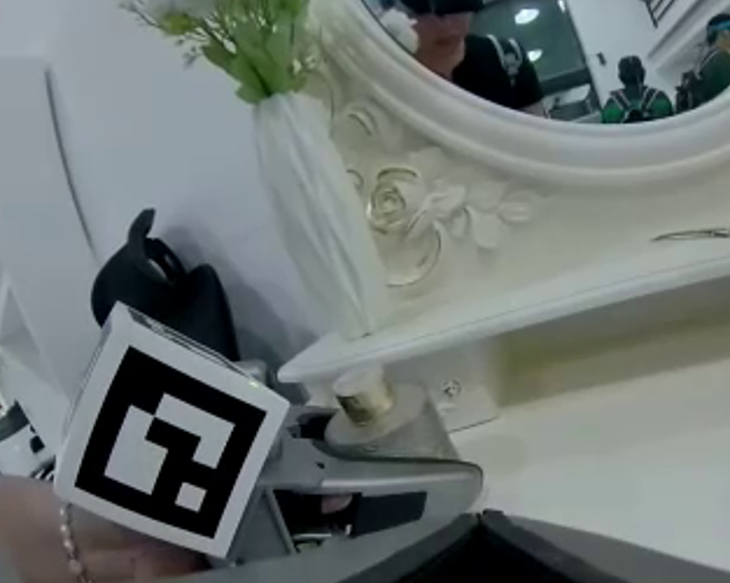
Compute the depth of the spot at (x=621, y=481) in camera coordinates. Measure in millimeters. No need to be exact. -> About 138 millimeters.
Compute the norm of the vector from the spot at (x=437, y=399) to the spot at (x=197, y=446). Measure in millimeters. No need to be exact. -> About 185 millimeters.
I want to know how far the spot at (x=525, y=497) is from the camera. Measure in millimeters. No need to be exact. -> About 167 millimeters.
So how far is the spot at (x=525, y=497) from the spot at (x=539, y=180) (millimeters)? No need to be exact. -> About 254 millimeters.
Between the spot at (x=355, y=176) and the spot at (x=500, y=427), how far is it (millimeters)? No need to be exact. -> About 269 millimeters.
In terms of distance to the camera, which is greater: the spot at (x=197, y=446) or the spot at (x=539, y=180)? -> The spot at (x=539, y=180).
